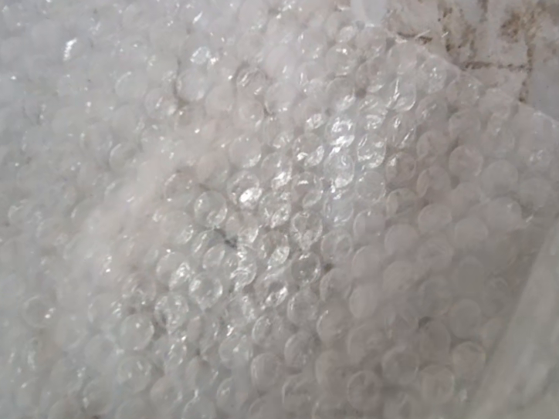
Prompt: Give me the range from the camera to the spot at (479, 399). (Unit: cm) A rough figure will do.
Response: The spot at (479, 399) sits about 14cm away.

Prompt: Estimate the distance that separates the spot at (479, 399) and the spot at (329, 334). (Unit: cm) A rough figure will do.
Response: Estimated: 4cm.

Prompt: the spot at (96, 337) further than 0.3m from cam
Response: nope

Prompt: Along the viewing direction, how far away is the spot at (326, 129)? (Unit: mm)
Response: The camera is 157mm from the spot at (326, 129).

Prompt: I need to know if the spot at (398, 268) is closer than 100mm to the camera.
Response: nope

